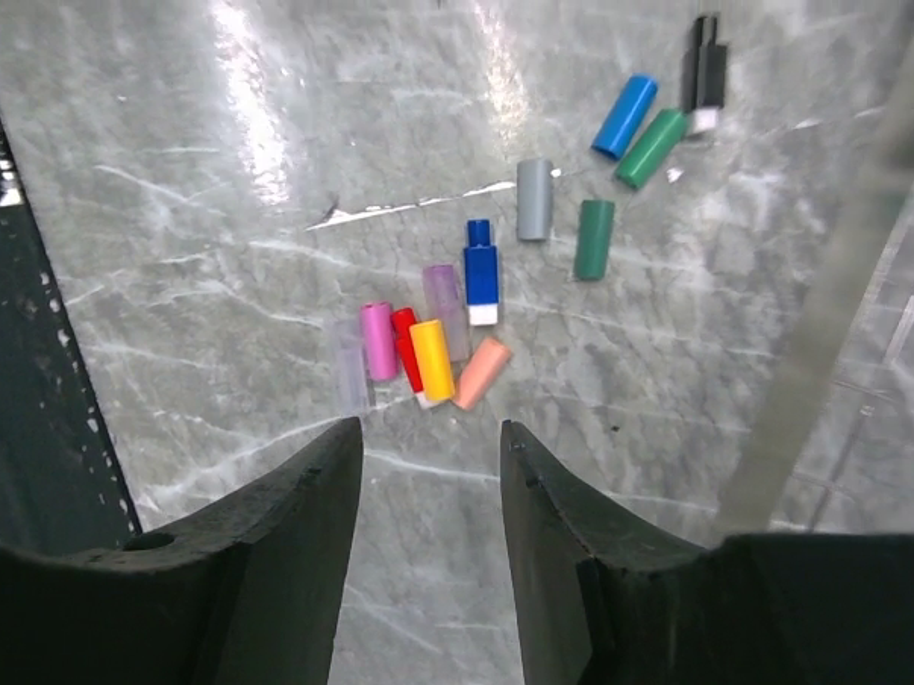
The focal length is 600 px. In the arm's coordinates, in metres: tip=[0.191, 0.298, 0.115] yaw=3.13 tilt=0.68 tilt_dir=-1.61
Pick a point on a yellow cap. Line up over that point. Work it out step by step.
Yellow cap: at (429, 344)
Where the gripper would land: (432, 365)
Offset right in the image ≈ -0.001 m
Offset up in the image ≈ 0.008 m
Image right, in the arm's axes = (cos(yaw), sin(yaw)) = (cos(3.13), sin(3.13)) = (-1.000, 0.012)
Image up, in the arm's axes = (-sin(yaw), cos(yaw)) = (-0.012, -1.000)
Move = offset right · image right + offset up · image up = -0.001 · (-1.000, 0.012) + 0.008 · (-0.012, -1.000) = (0.001, -0.008) m
Target = tip + move = (0.191, 0.298) + (0.001, -0.008) = (0.192, 0.290) m
Distance to move = √(0.001² + (-0.008)²) = 0.008 m
Lined up already (within 0.02 m)? 0.008 < 0.02, so yes
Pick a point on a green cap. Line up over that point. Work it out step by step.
Green cap: at (669, 128)
Where the gripper would land: (432, 365)
Offset right in the image ≈ 0.089 m
Offset up in the image ≈ 0.090 m
Image right, in the arm's axes = (cos(yaw), sin(yaw)) = (cos(3.13), sin(3.13)) = (-1.000, 0.012)
Image up, in the arm's axes = (-sin(yaw), cos(yaw)) = (-0.012, -1.000)
Move = offset right · image right + offset up · image up = 0.089 · (-1.000, 0.012) + 0.090 · (-0.012, -1.000) = (-0.090, -0.089) m
Target = tip + move = (0.191, 0.298) + (-0.090, -0.089) = (0.101, 0.209) m
Distance to move = √((-0.090)² + (-0.089)²) = 0.127 m
Lined up already (within 0.02 m)? 0.127 ≥ 0.02, so no
